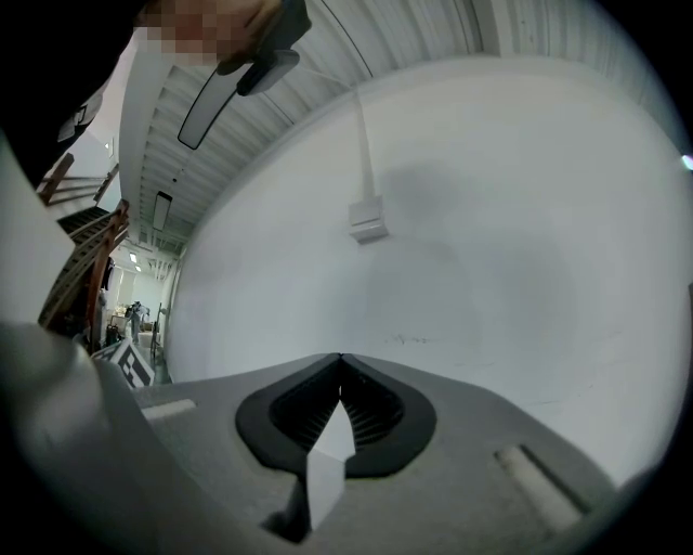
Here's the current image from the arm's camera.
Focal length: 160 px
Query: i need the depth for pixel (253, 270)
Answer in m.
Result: I'd say 0.606 metres.
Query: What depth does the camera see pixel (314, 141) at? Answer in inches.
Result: Roughly 26.3 inches from the viewpoint.
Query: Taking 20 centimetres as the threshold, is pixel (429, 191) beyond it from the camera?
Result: yes
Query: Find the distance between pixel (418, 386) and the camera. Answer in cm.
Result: It's about 6.3 centimetres away.
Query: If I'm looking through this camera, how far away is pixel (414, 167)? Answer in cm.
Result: Maybe 35.5 centimetres.
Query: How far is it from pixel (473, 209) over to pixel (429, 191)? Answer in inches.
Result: approx 4.2 inches
